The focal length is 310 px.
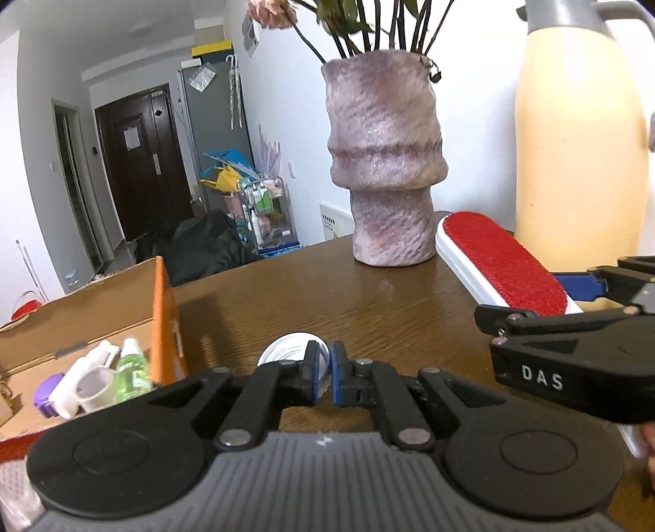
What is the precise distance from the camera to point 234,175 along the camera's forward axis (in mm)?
2265

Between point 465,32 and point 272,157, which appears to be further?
point 272,157

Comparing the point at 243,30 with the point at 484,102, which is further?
the point at 243,30

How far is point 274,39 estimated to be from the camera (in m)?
1.249

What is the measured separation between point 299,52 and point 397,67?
1.099m

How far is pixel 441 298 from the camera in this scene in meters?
0.281

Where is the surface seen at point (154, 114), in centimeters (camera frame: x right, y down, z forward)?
(-243.3, -224.5, 343.2)

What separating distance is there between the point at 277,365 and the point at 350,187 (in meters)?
0.258

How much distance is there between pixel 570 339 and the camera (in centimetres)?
8.7

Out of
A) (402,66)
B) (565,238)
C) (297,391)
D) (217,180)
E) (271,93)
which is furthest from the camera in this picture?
(217,180)

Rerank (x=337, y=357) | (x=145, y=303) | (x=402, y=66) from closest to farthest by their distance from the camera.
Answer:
(x=337, y=357), (x=402, y=66), (x=145, y=303)

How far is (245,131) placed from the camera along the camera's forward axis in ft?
8.331

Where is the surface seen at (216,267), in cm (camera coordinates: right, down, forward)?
(-48.7, -2.6, 130.5)

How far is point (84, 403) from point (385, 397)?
23.8 centimetres

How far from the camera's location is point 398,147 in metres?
0.278

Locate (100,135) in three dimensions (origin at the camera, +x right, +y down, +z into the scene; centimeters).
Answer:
(-322.8, -196.1, 316.4)

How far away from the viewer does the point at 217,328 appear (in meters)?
0.292

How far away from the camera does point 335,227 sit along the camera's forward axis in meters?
1.239

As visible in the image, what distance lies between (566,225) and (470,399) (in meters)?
0.196

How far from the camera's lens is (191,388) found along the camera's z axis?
0.079m

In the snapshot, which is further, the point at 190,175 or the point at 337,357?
the point at 190,175

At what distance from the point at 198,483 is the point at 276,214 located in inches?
71.94

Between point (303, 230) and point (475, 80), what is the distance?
1400 mm
